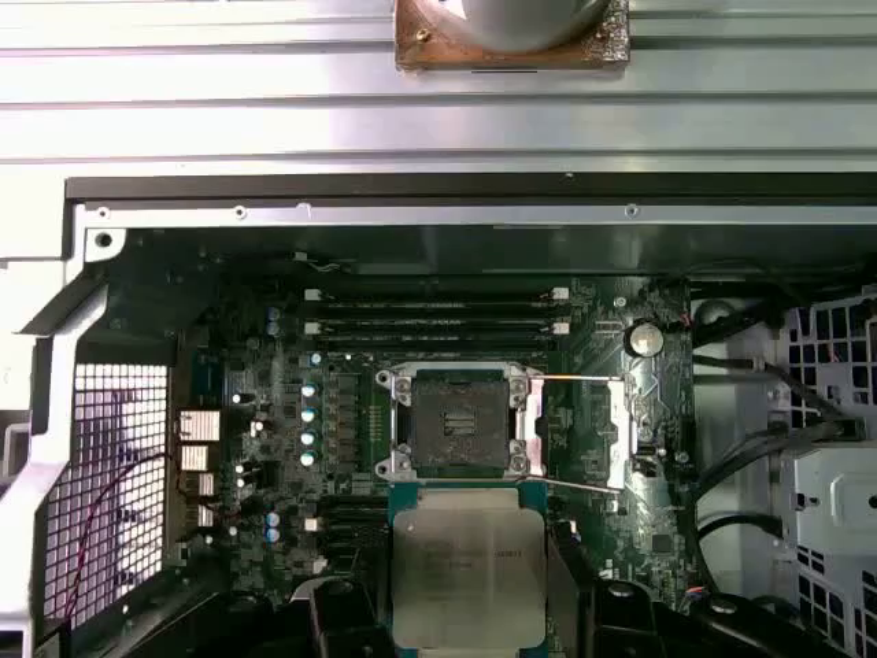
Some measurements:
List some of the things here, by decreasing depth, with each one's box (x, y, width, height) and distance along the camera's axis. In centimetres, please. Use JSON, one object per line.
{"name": "copper heatsink", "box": [395, 0, 235, 70], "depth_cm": 36.2}
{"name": "green motherboard", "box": [204, 273, 491, 334], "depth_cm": 33.3}

